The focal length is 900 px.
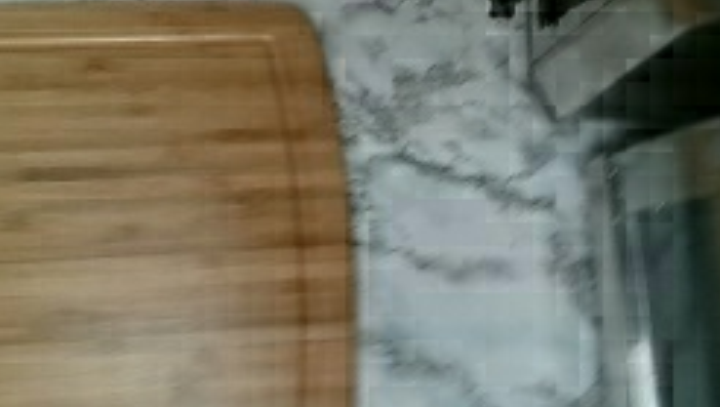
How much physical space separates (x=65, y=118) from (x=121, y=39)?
1.82 inches

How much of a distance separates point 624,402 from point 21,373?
0.273m

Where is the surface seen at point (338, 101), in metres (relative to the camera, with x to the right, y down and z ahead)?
(-0.011, -0.053, 0.461)

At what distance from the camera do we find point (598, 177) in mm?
417

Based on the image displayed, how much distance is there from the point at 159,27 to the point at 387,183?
5.35 inches

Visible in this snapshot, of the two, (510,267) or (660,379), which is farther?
(510,267)

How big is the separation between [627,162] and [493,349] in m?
0.121

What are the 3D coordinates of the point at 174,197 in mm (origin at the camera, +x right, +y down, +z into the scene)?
(-88, -3, 428)

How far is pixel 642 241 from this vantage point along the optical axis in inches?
16.15

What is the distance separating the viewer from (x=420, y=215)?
458 millimetres

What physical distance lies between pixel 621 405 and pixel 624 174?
108 mm

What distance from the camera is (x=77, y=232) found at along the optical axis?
1.382ft

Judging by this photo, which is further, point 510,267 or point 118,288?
point 510,267

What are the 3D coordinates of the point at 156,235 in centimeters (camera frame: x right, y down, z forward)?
(-9.5, 1.5, 42.5)

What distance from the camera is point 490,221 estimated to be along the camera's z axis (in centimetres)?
46.2

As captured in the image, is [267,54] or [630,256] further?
[267,54]

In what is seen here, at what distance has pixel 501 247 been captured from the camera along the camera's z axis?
0.461m

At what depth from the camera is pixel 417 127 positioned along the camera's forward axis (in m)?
0.464

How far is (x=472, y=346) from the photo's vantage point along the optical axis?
17.86 inches

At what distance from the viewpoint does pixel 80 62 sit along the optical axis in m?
0.431

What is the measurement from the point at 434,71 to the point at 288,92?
8.0cm
